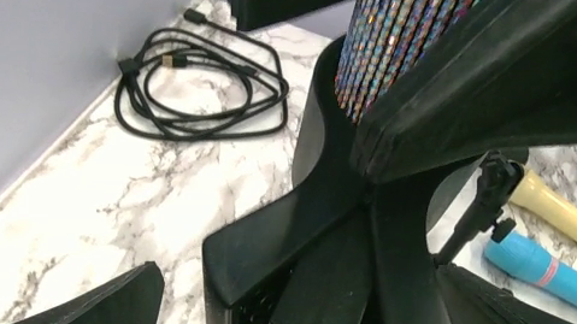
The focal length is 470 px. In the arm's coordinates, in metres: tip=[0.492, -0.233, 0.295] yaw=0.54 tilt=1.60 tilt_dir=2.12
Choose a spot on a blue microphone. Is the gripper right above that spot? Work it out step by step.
Blue microphone: pixel (517, 255)
Where the gripper would land: (301, 279)
Gap right in the image ≈ 0.266 m
Gap up in the image ≈ 0.223 m
Image right, in the arm's axes = (cos(yaw), sin(yaw)) = (cos(0.54), sin(0.54)) = (0.858, 0.514)
Image up, in the arm's axes = (-sin(yaw), cos(yaw)) = (-0.514, 0.858)
Move = gap right × image right + gap up × image up = 0.266 × (0.858, 0.514) + 0.223 × (-0.514, 0.858) = (0.114, 0.328) m
New position = tip + move = (0.492, -0.233) + (0.114, 0.328) = (0.606, 0.095) m
Distance to move = √(0.114² + 0.328²) = 0.347 m
Lined up (within 0.02 m)? 0.347 ≥ 0.02, so no
